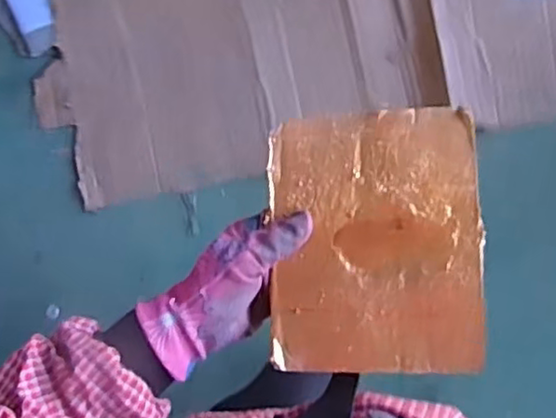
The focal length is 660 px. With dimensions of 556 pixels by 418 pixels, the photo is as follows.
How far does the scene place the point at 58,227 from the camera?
4.492 feet

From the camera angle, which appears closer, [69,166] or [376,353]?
[376,353]

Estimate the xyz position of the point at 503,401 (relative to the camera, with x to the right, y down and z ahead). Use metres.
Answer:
(0.430, 0.367, 1.277)

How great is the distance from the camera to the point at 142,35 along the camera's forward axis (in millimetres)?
1396

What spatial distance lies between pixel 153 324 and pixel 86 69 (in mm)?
1094

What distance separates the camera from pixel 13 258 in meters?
1.362

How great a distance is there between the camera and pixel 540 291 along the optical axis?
128.7 centimetres

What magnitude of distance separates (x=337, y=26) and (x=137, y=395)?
1115 mm

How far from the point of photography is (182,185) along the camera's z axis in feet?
4.481

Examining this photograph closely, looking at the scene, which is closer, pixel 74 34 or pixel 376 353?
pixel 376 353

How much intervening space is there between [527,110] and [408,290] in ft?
3.169

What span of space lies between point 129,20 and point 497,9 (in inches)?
29.63

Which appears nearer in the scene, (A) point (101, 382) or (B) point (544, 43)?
(A) point (101, 382)

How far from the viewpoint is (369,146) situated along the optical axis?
0.444 m

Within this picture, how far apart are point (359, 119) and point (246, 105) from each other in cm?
92.0

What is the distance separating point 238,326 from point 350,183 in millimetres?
121

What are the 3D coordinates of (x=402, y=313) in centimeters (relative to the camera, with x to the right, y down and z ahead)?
(8.1, 6.8, 43.3)

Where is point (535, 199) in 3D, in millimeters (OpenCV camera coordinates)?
(497, -19, 1290)

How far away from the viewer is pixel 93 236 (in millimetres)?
1365

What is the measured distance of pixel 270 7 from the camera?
1379 millimetres

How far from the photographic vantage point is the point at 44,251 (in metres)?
1.371
